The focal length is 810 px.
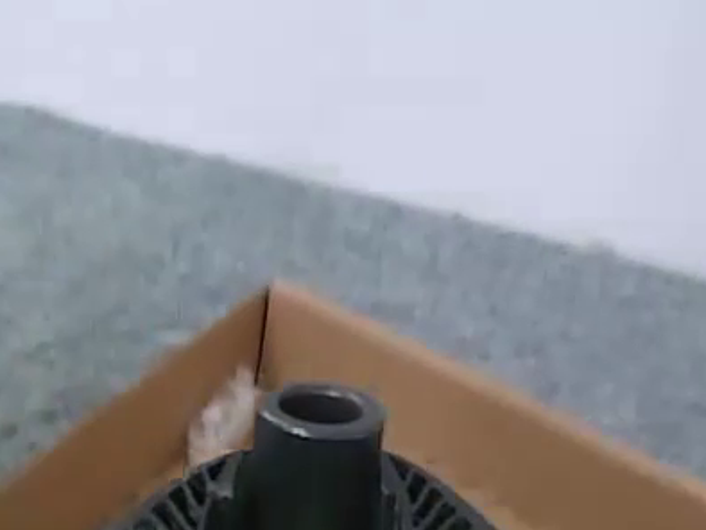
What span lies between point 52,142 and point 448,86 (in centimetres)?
21.6

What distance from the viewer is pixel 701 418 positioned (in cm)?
29.5

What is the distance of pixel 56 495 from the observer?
200 mm

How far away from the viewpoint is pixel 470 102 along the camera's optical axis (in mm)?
386

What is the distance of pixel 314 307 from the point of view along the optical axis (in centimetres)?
24.6

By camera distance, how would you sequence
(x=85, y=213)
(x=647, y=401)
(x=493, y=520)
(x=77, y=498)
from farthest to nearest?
(x=85, y=213)
(x=647, y=401)
(x=493, y=520)
(x=77, y=498)

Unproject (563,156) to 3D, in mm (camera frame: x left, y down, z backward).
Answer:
(-99, -51, -383)

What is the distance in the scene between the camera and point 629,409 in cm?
29.5

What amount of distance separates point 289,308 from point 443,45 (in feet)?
0.595

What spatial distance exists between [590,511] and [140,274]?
20.7cm

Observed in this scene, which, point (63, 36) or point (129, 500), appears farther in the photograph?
point (63, 36)

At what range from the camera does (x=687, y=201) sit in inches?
14.69

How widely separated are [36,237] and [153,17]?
134 millimetres

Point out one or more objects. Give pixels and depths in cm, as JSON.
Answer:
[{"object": "upright black sleeve", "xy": [310, 504], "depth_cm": 10.8}, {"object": "box", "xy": [556, 486], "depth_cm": 22.5}]

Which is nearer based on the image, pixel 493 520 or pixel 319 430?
pixel 319 430

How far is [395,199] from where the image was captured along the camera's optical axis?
1.395ft

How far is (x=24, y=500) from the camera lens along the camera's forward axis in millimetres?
191

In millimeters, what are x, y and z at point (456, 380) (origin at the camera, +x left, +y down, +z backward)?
(-29, 33, -229)
